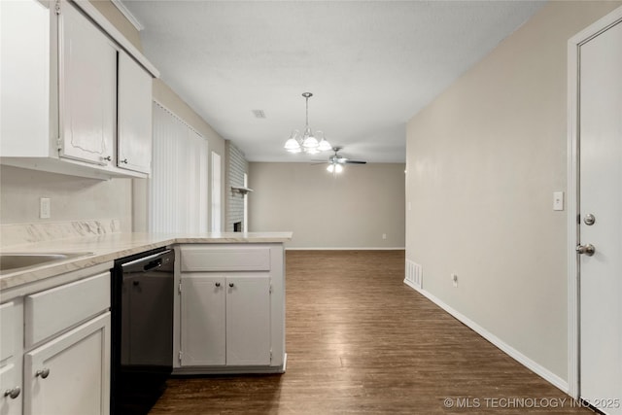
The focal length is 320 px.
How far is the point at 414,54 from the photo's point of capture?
9.40 feet

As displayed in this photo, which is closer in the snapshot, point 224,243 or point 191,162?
point 224,243

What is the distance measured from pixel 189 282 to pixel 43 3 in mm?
1600

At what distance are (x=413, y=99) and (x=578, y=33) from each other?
7.06 feet

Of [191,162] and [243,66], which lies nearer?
[243,66]

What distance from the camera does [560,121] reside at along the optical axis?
80.0 inches

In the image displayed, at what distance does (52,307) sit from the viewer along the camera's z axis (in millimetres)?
1098

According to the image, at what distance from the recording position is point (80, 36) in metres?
1.63

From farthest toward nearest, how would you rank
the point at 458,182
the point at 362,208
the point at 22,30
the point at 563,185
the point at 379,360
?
the point at 362,208 → the point at 458,182 → the point at 379,360 → the point at 563,185 → the point at 22,30

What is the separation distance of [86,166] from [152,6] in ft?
4.19

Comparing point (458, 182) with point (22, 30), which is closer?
point (22, 30)

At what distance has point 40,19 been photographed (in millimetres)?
1447

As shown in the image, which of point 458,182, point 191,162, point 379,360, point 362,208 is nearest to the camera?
point 379,360

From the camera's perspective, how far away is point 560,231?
6.66ft

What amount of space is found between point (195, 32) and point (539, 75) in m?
2.55

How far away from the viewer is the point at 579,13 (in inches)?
74.7

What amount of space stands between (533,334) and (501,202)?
1007 mm

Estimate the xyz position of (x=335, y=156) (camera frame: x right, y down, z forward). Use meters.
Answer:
(0.55, -1.13, 7.14)

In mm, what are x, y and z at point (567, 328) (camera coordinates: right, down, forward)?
(1568, 738, 1953)

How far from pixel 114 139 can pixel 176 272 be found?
2.98ft

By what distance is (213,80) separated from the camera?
11.2ft

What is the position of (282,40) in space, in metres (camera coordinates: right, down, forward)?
(-0.24, -1.37, 2.62)

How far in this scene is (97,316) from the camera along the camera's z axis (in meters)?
1.34
